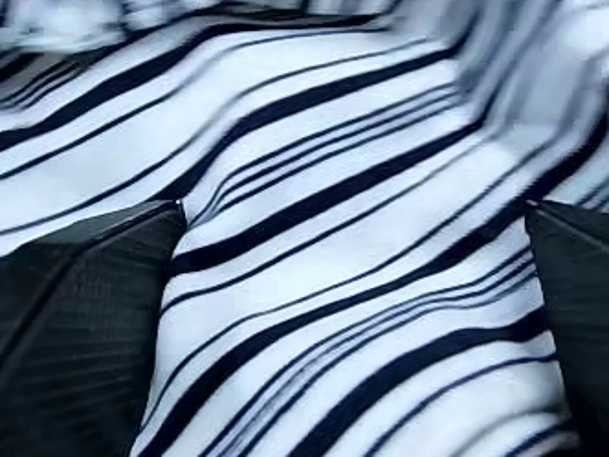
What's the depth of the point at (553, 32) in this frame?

Approximately 10.2 cm.

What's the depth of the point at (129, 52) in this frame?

Approximately 11.6 cm.

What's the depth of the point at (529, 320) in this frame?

Approximately 9.0 cm.

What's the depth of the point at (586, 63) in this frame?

Approximately 9.7 cm.

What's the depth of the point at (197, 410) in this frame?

Approximately 8.5 cm.

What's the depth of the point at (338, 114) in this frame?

Approximately 11.2 cm.

